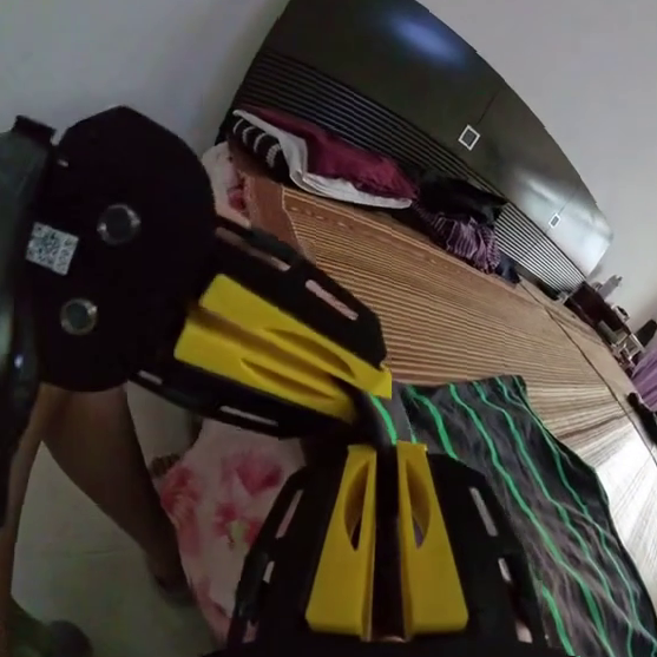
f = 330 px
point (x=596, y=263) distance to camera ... 1.84 meters
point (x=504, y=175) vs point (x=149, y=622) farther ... point (x=504, y=175)
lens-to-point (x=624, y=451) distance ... 0.55 meters
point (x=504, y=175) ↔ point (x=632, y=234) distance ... 1.57 meters
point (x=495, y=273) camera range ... 1.01 meters
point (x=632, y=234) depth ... 1.78 meters
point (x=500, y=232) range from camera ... 1.43 meters
